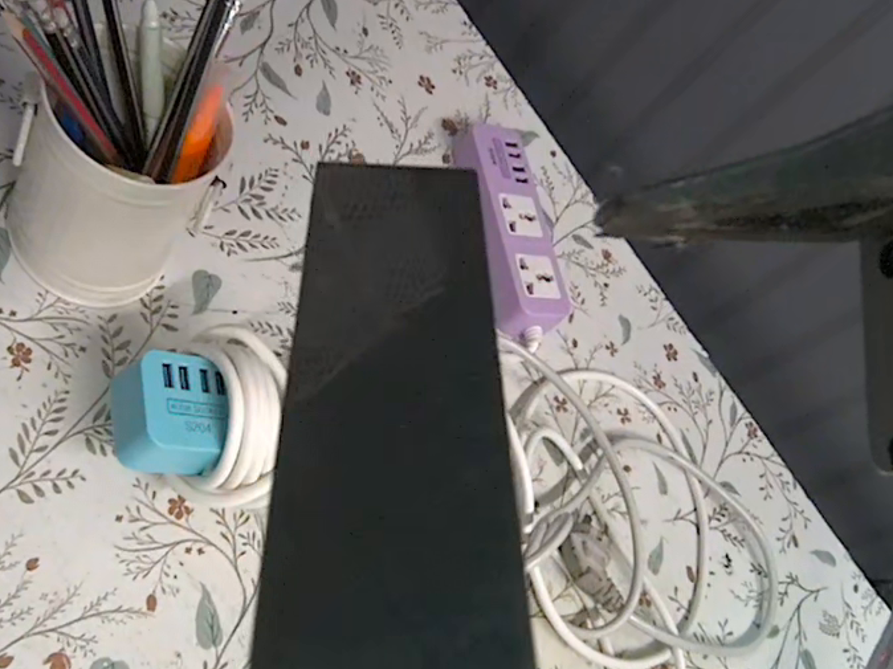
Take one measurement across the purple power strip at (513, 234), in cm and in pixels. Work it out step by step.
True span ≈ 16.3 cm
Endpoints: (484, 123), (539, 329)
Span in pixels = √((539 − 484)² + (329 − 123)²) = 213 px
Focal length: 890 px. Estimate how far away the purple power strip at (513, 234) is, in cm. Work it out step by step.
Depth = focal length × true span ÷ span in pixels = 890 × 16.3 ÷ 213 = 68.1 cm
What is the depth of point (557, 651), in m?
0.57
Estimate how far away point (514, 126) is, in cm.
76.2
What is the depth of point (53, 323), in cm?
49.0
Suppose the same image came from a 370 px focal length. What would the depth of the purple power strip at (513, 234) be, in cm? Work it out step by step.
Depth = focal length × true span ÷ span in pixels = 370 × 16.3 ÷ 213 = 28.3 cm
